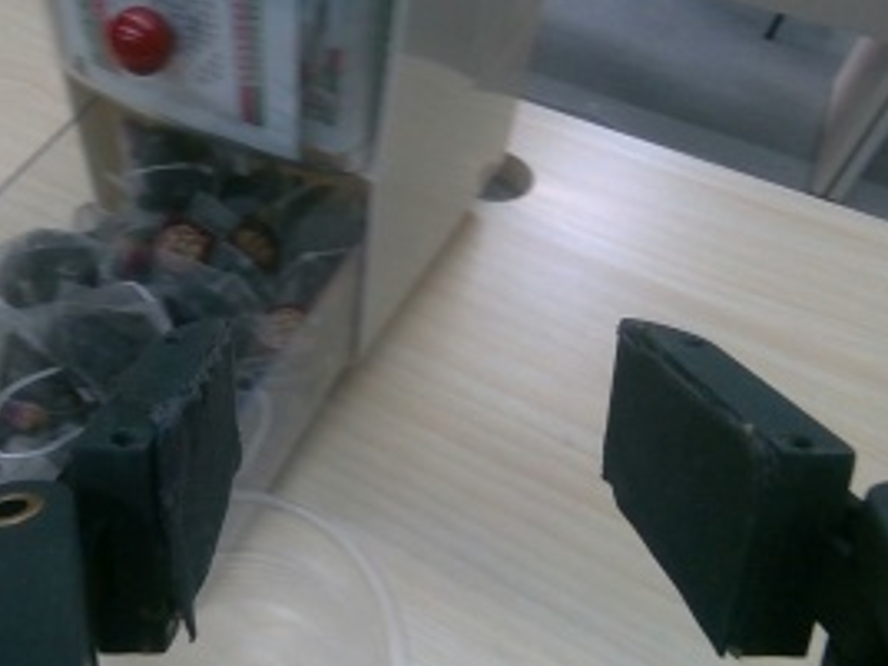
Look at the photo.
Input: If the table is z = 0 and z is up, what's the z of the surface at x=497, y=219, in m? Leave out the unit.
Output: 0.000
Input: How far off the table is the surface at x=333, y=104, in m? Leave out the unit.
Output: 0.124
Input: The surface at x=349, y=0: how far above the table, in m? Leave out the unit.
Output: 0.154
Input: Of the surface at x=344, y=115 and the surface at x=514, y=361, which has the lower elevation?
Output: surface at x=514, y=361
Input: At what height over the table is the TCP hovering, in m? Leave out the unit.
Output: 0.147
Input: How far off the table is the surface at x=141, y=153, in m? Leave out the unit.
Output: 0.074
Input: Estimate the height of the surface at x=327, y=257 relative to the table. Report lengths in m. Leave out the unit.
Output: 0.060
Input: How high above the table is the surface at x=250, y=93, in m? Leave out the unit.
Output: 0.126
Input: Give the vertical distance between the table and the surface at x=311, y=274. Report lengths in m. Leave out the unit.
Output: 0.055
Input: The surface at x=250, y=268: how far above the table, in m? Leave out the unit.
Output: 0.058
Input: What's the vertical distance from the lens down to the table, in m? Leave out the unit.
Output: 0.234
